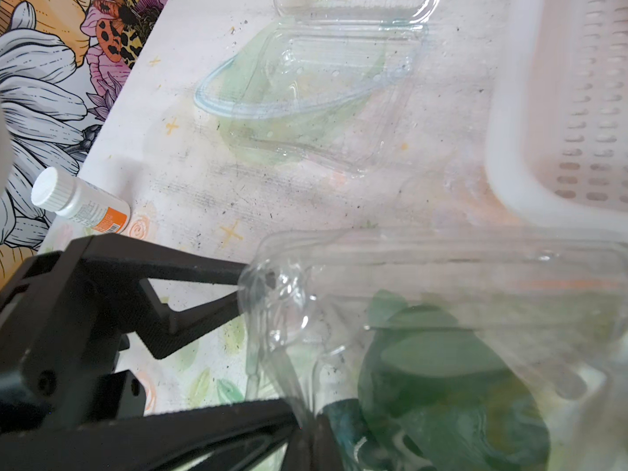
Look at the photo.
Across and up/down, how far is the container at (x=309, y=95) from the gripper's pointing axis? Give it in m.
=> 0.002 m left and 0.091 m up
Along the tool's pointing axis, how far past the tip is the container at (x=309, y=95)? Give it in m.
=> 0.276 m
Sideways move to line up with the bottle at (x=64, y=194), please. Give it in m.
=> 0.244 m left
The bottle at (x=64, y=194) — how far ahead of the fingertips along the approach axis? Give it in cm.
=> 22.5 cm
